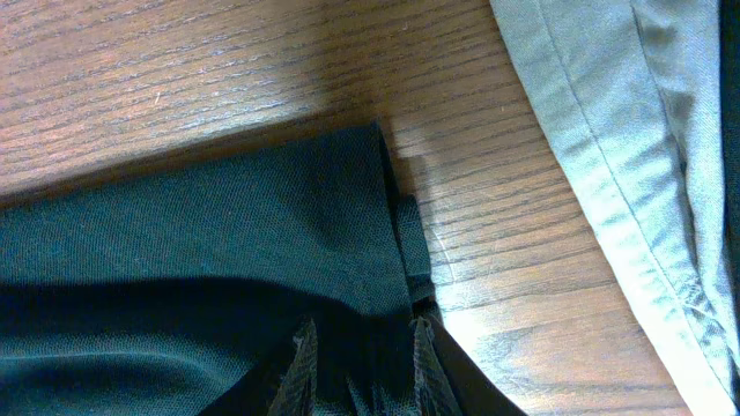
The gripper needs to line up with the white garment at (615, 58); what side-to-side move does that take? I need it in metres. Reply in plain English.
Best guess: 0.073 m right.
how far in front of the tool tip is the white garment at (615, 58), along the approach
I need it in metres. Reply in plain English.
Still 0.046 m.
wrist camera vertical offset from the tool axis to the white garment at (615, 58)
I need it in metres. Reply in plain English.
Moving 0.065 m up aligns it.
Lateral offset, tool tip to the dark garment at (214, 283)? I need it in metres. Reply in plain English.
From here, 0.055 m left.
